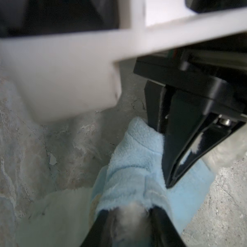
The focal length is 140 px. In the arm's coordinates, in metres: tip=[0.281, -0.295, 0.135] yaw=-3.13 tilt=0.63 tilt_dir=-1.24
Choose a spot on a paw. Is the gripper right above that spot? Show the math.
Paw: at (129, 222)
Where the gripper would land: (130, 207)
Gap right in the picture ≈ 0.003 m
Gap up in the picture ≈ 0.000 m
Picture right, in the arm's axes = (cos(yaw), sin(yaw)) = (cos(-3.13), sin(-3.13)) = (-1.000, -0.012)
Picture up, in the arm's axes = (-sin(yaw), cos(yaw)) = (0.012, -1.000)
Move = gap right * picture right + gap up * picture up = 0.003 * (-1.000, -0.012) + 0.000 * (0.012, -1.000) = (-0.003, 0.000) m
New position = tip + move = (0.281, -0.295) + (-0.003, 0.000) = (0.278, -0.295) m
Distance to move = sqrt((-0.003)^2 + 0.000^2) = 0.003 m
Lined up (within 0.02 m)? 0.003 < 0.02, so yes
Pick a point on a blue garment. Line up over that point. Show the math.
Blue garment: at (136, 162)
Where the gripper would land: (130, 207)
Gap right in the picture ≈ 0.003 m
Gap up in the picture ≈ 0.027 m
Picture right, in the arm's axes = (cos(yaw), sin(yaw)) = (cos(-3.13), sin(-3.13)) = (-1.000, -0.012)
Picture up, in the arm's axes = (-sin(yaw), cos(yaw)) = (0.012, -1.000)
Move = gap right * picture right + gap up * picture up = 0.003 * (-1.000, -0.012) + 0.027 * (0.012, -1.000) = (-0.003, -0.027) m
New position = tip + move = (0.281, -0.295) + (-0.003, -0.027) = (0.278, -0.322) m
Distance to move = sqrt((-0.003)^2 + (-0.027)^2) = 0.027 m
Already lined up (within 0.02 m)? 0.027 >= 0.02, so no
